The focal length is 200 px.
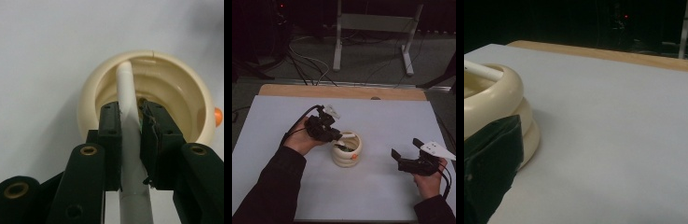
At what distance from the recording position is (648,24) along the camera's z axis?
1700 mm

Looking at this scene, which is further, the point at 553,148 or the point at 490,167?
the point at 553,148

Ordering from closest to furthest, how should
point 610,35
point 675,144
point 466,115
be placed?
point 466,115, point 675,144, point 610,35

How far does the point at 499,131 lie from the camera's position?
0.074 metres

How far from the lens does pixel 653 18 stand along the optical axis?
1614mm

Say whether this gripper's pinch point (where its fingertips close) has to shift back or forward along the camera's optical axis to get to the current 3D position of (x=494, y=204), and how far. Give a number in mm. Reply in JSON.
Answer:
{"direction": "back", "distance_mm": 42}

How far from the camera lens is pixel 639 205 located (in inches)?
6.91

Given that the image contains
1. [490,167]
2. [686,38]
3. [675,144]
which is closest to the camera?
[490,167]

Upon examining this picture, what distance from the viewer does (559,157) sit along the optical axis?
23.9 centimetres

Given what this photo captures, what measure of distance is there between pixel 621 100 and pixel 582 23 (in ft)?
4.593

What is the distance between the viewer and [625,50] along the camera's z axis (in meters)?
1.994

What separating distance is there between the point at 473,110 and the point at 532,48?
1.600ft

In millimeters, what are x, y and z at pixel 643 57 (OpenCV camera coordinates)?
(161, -130, 466)

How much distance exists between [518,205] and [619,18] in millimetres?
1927

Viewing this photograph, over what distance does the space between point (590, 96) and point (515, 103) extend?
6.04 inches

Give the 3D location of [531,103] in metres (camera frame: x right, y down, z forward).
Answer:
(-0.071, -0.015, 0.343)

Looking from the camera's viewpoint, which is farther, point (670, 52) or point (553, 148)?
point (670, 52)

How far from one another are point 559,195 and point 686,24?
65.36 inches

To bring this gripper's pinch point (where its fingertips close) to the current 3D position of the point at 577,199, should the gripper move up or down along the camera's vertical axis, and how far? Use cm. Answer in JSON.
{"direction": "down", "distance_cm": 7.6}

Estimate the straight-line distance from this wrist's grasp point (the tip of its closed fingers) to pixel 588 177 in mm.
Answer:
117

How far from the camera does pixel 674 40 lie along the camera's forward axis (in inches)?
70.79

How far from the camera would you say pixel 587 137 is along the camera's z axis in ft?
0.839

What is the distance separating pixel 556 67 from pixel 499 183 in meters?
0.390

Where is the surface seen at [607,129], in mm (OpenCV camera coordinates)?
(41, 22, 262)

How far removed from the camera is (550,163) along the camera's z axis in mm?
233

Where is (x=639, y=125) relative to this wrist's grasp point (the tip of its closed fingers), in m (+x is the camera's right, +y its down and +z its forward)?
(0.060, 0.011, 0.146)

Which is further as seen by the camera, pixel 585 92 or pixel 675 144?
pixel 585 92
